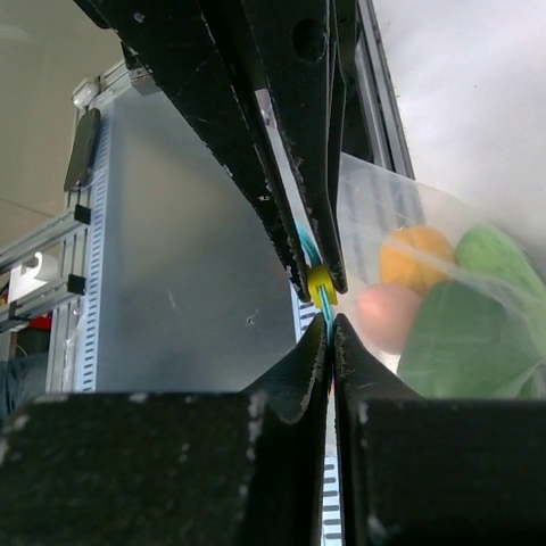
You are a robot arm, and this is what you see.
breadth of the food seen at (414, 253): 6.1 cm
